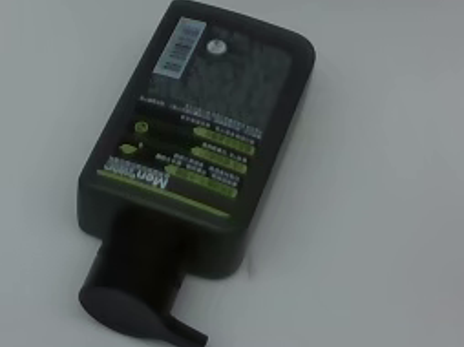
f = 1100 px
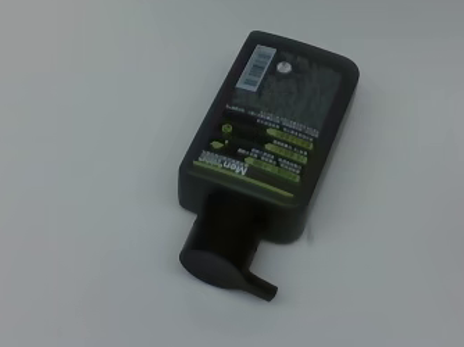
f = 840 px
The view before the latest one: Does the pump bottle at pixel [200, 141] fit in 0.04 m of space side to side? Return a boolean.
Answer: false
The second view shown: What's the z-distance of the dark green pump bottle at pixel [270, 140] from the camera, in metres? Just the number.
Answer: 0.416
